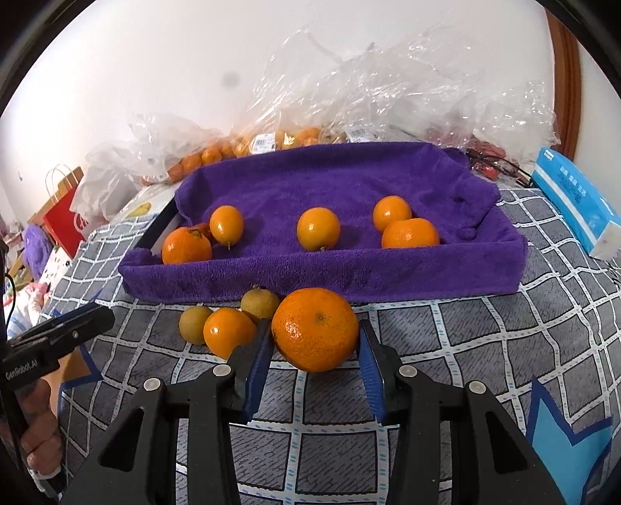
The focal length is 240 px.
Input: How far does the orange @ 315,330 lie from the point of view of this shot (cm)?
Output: 9.9 cm
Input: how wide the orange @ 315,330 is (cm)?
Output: 3.9 cm
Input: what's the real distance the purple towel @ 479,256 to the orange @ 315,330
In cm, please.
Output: 11.1 cm
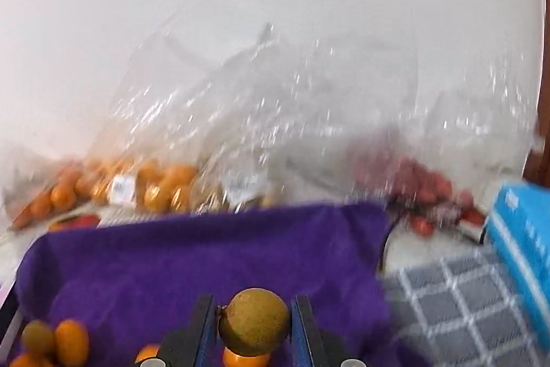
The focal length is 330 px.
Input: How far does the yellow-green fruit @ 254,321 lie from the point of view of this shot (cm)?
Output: 10.9 cm
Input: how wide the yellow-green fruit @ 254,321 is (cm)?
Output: 2.3 cm
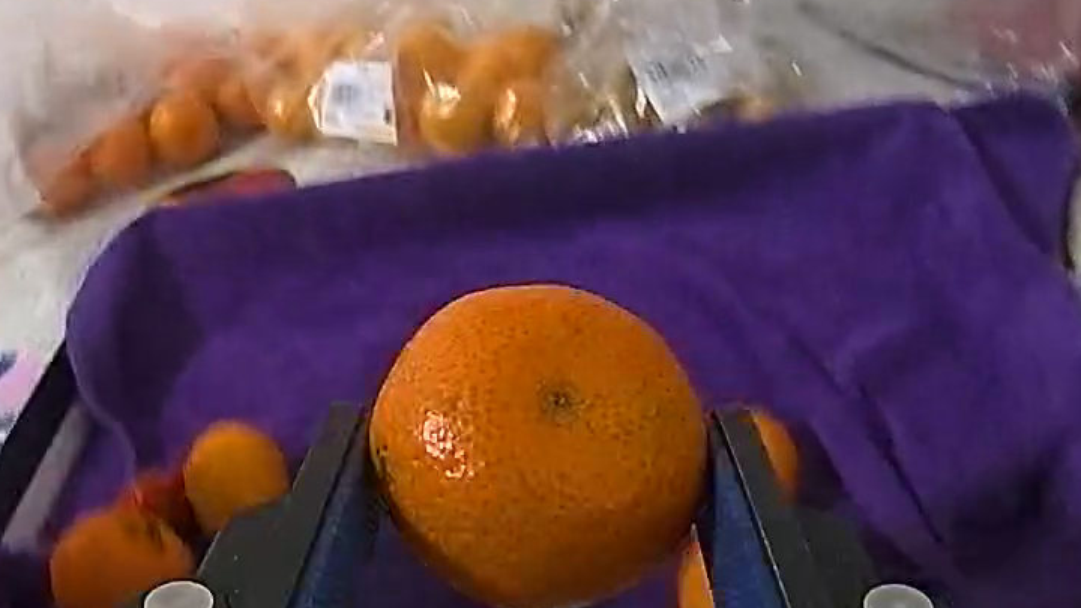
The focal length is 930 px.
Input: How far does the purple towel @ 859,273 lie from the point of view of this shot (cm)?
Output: 29.6 cm
